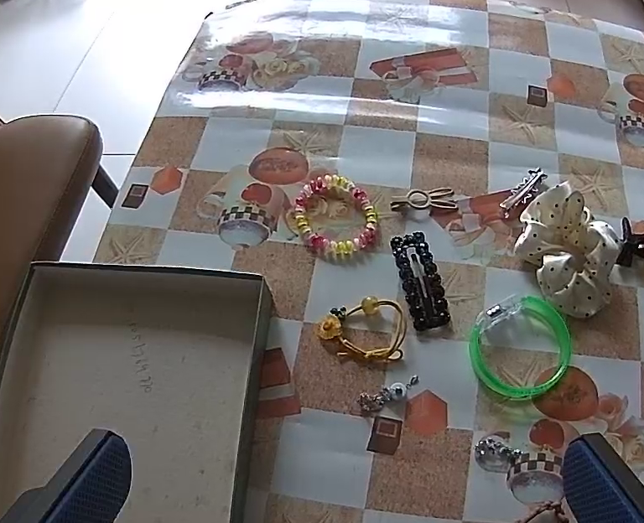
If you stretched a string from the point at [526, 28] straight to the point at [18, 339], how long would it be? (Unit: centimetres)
59 centimetres
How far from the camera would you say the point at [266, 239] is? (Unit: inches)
17 inches
